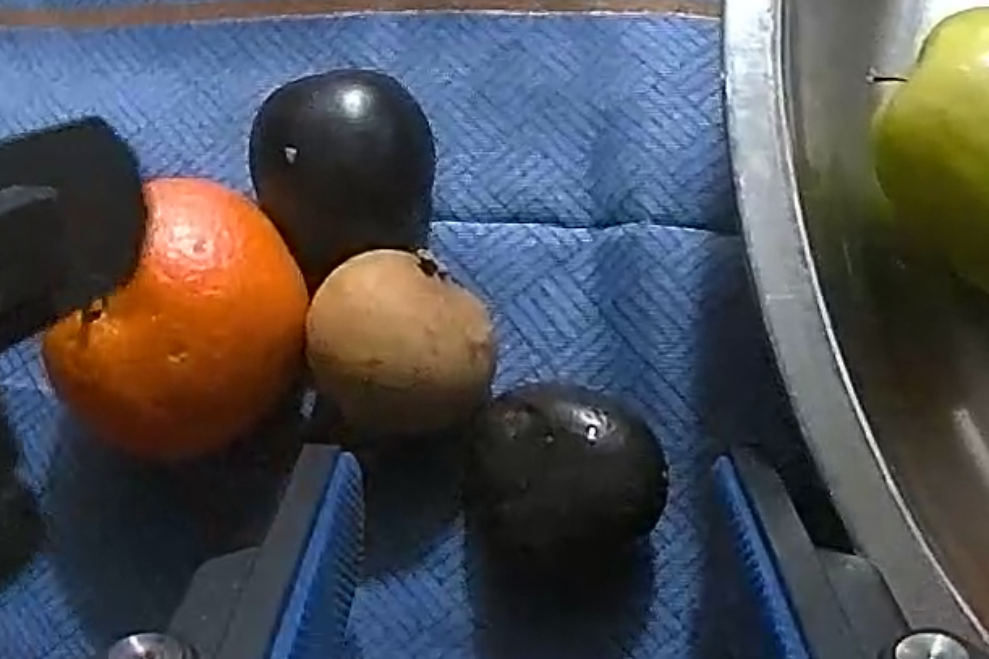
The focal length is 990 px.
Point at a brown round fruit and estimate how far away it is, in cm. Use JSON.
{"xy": [402, 339], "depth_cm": 12.8}
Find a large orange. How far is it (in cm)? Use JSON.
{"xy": [182, 323], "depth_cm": 12.2}
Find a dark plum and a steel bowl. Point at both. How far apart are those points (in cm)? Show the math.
Dark plum: pixel (564, 467), depth ~ 12.2 cm
Steel bowl: pixel (776, 8), depth ~ 12.6 cm
Offset across the image ~ 6.5 cm
Depth offset = 12.6 - 12.2 = 0.4 cm
Distance = sqrt(offset across the image**2 + depth offset**2) = sqrt(6.5**2 + 0.4**2) = 6.5 cm
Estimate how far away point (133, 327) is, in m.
0.120
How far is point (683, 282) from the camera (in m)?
0.144
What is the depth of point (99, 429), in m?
0.127
